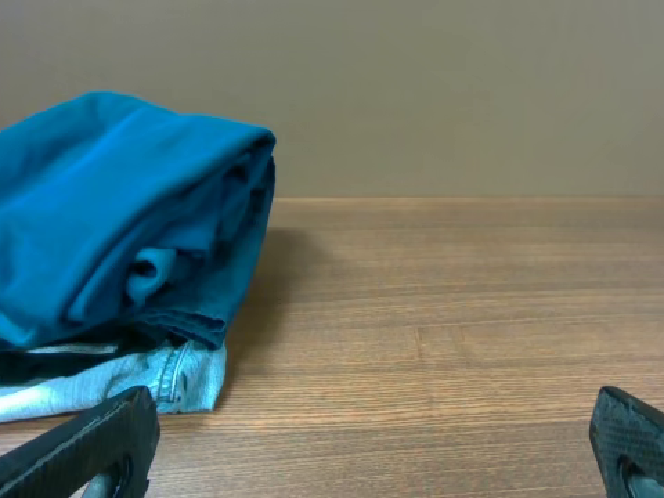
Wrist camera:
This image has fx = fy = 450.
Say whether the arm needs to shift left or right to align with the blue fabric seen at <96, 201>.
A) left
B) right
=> A
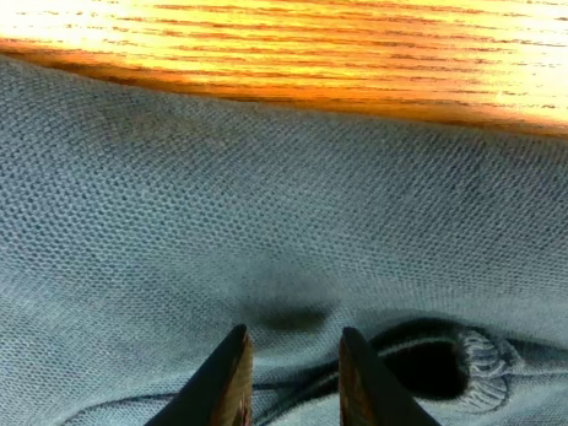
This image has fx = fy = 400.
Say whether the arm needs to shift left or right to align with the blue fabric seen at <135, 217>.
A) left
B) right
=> A
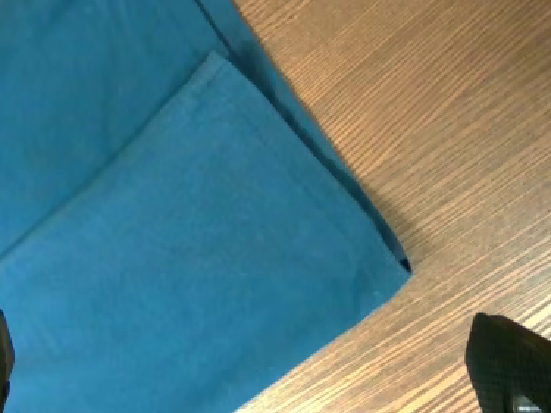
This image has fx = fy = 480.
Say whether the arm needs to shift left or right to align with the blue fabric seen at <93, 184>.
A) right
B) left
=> B
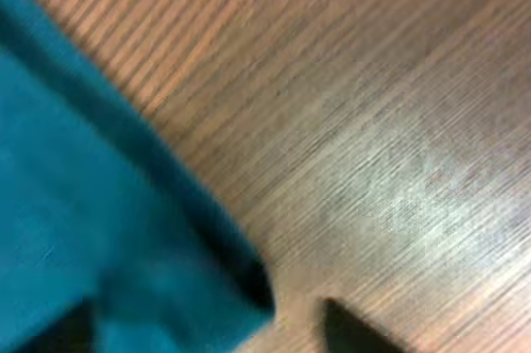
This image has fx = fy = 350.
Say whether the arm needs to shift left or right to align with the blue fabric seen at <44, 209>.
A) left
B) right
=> A
